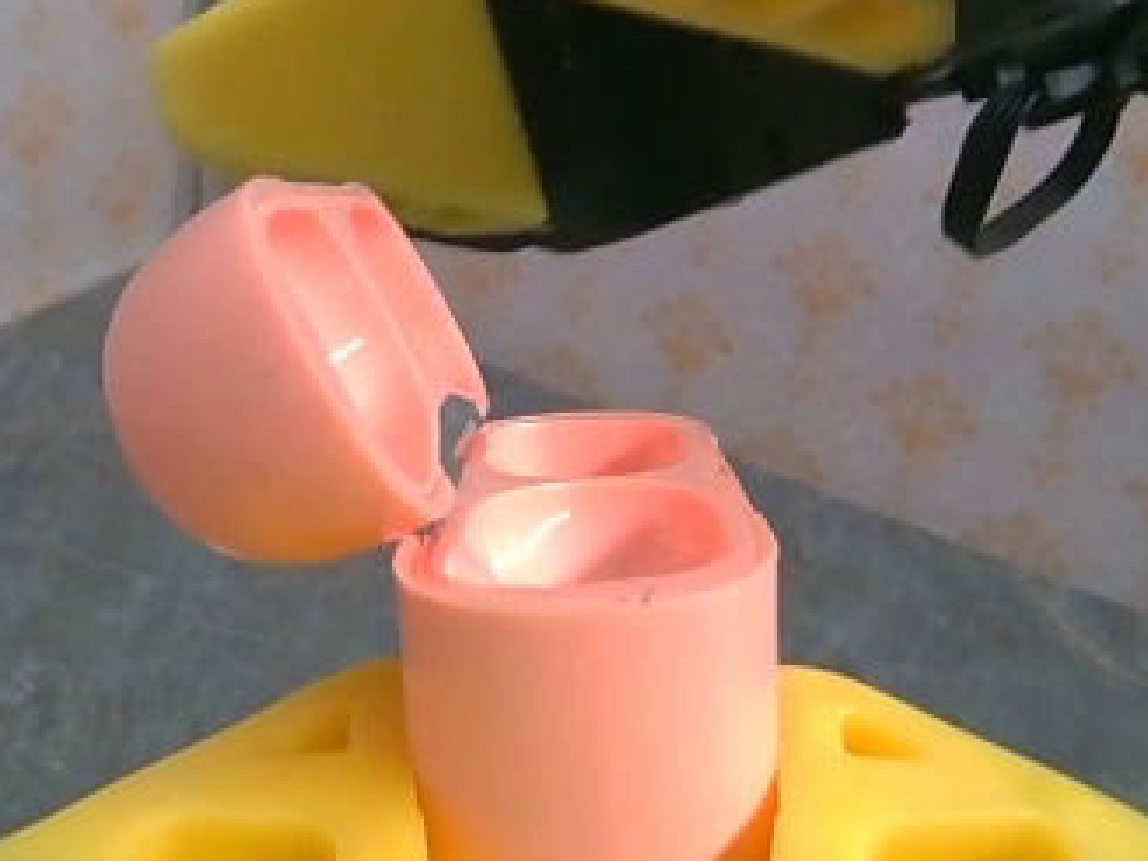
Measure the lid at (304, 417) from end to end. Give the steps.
Real span ≈ 1.9 cm
Edge pixels: (204, 216), (370, 548)
Span in the image = √((370 − 204)² + (548 − 216)²) = 371 px
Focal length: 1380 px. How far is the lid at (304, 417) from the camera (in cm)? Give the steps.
Distance = focal length × real span / span in the image = 1380 × 1.9 / 371 = 7.1 cm
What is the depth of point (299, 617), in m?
0.578
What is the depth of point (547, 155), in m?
0.215
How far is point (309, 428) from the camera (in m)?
0.067
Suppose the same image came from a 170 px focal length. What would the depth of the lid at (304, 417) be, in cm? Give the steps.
Distance = focal length × real span / span in the image = 170 × 1.9 / 371 = 0.9 cm
